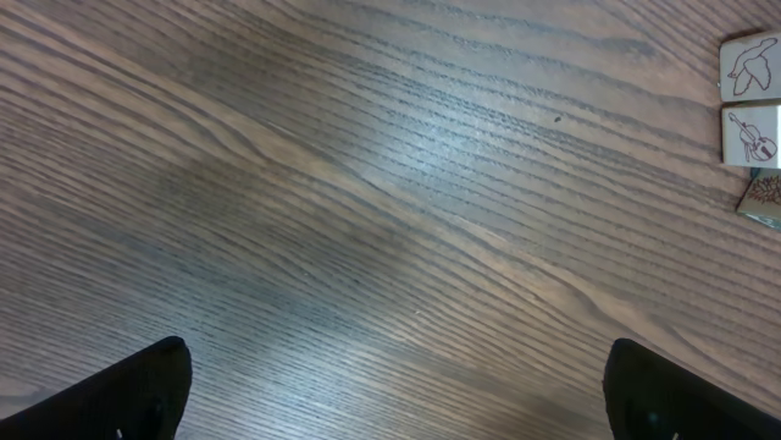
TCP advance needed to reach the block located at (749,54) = 5.2 inches
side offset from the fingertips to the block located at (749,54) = 6.7 inches right
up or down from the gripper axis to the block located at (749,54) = up
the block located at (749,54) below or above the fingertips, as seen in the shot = above
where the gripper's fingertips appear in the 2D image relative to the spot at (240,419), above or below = above
